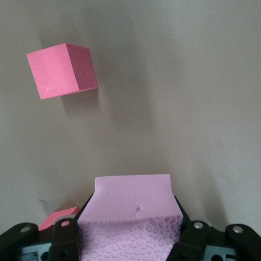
Is the hot-pink block at (61, 70)'s width under 0.05 meters?
1: Yes
2: No
Answer: 2
How far do you reckon the hot-pink block at (61, 70) is from the held pink block at (132, 212)?
1: 0.113 meters
2: 0.211 meters
3: 0.393 meters
4: 0.734 meters
Answer: 2
